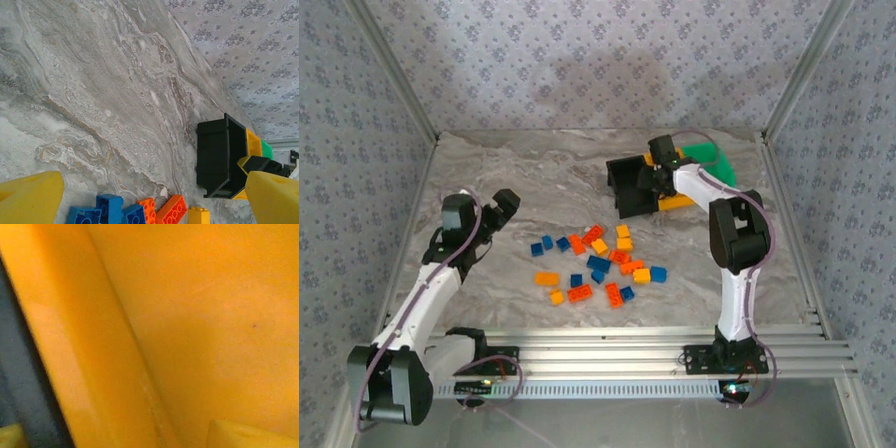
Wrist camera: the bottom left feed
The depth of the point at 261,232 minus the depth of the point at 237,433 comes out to 6 cm.
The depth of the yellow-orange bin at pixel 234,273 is 14 cm.
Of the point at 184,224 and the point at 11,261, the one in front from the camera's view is the point at 11,261.
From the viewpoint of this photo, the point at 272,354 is 14 cm away.
